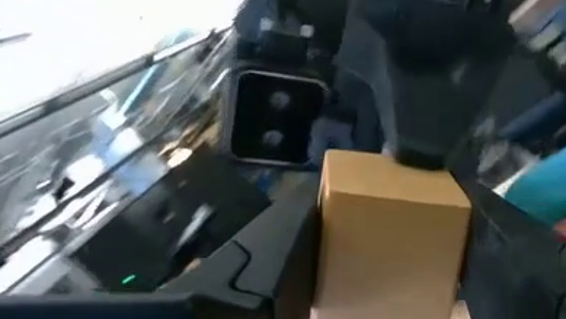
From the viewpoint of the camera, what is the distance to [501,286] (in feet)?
0.248

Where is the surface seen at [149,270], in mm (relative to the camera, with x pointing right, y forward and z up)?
(-1086, 4153, -907)

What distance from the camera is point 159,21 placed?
4552mm

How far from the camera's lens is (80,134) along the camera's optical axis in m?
4.892

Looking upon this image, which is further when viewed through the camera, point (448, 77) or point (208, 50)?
point (208, 50)

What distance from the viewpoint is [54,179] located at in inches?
191.12

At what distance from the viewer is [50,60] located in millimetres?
3983

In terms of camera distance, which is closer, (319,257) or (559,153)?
(319,257)

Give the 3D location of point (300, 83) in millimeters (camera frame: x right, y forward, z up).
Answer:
(8, 207, 33)

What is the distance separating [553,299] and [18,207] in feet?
17.525

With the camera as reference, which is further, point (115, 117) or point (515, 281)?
point (115, 117)

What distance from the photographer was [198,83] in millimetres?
5221

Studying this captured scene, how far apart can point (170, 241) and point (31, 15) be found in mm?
2080

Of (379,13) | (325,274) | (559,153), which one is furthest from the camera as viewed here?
(559,153)

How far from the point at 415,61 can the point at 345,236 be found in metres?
0.077

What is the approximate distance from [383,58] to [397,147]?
49mm

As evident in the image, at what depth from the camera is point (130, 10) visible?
13.748 ft

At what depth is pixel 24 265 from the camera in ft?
14.795

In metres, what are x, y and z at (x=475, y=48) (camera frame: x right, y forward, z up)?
(0.066, 0.153, 0.038)

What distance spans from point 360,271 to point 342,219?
0.037 ft

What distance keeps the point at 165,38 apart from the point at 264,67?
489.7 centimetres

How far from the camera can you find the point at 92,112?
4797mm

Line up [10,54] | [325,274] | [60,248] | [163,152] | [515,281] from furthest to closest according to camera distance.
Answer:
[163,152] → [60,248] → [10,54] → [325,274] → [515,281]
